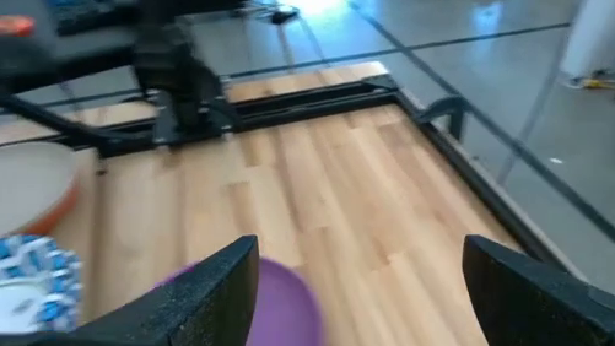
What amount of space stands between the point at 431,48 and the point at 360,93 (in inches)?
100.74

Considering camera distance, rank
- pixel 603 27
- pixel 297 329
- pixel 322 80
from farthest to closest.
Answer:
pixel 603 27
pixel 322 80
pixel 297 329

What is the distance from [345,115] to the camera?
2.359ft

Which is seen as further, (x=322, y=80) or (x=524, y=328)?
(x=322, y=80)

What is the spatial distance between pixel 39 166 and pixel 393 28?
128.47 inches

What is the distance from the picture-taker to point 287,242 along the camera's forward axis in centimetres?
49.8

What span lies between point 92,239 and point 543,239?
55.8 cm

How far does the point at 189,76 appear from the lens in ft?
2.033

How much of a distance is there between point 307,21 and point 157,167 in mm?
3313

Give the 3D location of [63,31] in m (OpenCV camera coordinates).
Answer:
(-0.558, -0.324, 0.941)

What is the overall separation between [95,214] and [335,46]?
287.7 centimetres

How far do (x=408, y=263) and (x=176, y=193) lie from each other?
1.119 feet

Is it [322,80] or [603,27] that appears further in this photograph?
[603,27]

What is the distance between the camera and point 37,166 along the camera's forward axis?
1.877 ft

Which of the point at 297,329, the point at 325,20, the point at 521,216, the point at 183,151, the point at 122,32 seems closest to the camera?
the point at 297,329

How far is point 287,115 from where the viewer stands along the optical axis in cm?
70.7

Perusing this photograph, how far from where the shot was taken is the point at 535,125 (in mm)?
2142

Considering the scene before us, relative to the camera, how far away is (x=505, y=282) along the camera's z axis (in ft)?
0.272

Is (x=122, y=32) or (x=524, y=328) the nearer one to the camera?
(x=524, y=328)

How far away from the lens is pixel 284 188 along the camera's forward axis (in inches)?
22.73

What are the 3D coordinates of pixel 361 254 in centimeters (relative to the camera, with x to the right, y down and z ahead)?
(6.5, 9.8, 47.4)

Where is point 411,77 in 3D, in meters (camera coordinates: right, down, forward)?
(0.711, -0.645, 2.680)

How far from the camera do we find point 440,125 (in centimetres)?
64.9
